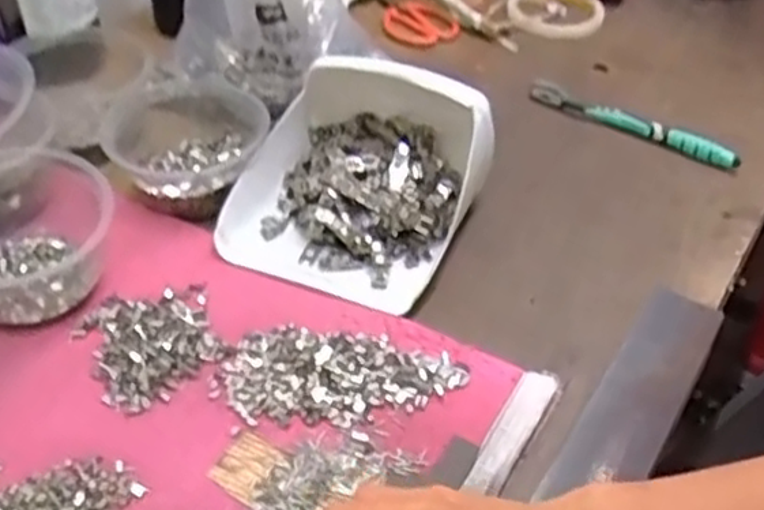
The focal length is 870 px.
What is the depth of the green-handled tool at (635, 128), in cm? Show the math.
Edge pixels: (530, 87), (740, 163)
Actual size across the view ≈ 18.8 cm
Size in pixels = √((740 − 530)² + (163 − 87)²) = 223 px
Distance from the camera = focal length × actual size ÷ size in pixels = 870 × 18.8 ÷ 223 = 73.3 cm
